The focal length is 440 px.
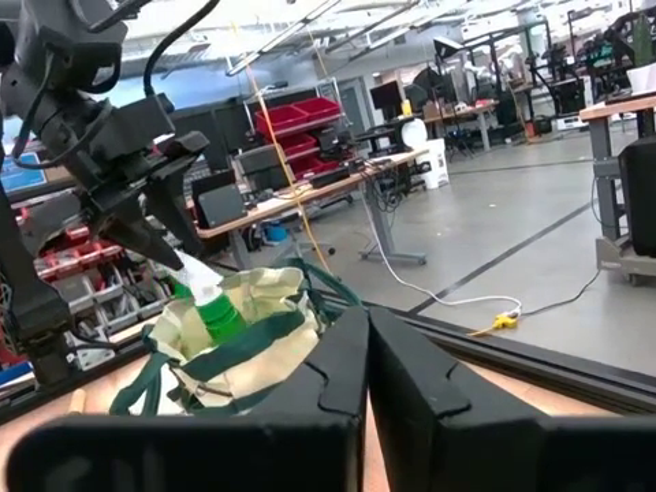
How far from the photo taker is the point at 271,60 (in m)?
5.458

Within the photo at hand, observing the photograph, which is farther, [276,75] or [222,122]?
[276,75]

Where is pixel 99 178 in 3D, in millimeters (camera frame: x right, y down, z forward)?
(-191, -56, 362)

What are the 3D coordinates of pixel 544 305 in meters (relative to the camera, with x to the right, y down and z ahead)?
(1.091, 0.300, 2.231)

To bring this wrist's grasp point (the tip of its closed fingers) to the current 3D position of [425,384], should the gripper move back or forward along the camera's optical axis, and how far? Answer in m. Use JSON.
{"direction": "back", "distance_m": 0.043}

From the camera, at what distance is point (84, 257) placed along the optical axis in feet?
7.057

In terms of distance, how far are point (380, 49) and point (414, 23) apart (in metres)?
0.533

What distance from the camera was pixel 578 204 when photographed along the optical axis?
356.2 centimetres

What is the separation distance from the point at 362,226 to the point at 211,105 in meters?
2.211

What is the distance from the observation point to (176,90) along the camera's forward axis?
5078mm

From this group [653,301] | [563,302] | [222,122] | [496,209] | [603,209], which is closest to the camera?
[653,301]

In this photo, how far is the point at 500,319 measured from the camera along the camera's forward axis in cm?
216.2

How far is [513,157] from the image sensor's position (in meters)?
5.986

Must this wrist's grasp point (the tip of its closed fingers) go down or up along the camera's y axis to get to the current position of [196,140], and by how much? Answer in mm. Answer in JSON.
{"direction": "up", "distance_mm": 123}

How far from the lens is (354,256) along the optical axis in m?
3.931

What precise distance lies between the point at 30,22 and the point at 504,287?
2.589 meters

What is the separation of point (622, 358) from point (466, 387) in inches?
79.59

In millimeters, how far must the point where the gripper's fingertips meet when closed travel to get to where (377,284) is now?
3072

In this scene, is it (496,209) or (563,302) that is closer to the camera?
(563,302)

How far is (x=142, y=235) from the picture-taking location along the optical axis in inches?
14.89

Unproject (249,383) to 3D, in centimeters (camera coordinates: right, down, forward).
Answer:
(-5.5, 9.6, 30.5)

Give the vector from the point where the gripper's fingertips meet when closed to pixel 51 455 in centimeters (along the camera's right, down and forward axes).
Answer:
(-3.1, -0.2, -7.4)

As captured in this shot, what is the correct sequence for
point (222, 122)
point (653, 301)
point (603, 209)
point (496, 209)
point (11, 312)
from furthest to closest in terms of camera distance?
point (222, 122) → point (496, 209) → point (603, 209) → point (653, 301) → point (11, 312)

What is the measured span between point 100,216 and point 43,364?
0.419m

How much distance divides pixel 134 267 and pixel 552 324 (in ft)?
6.898

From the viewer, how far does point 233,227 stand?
237.0 centimetres

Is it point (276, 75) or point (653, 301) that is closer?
point (653, 301)
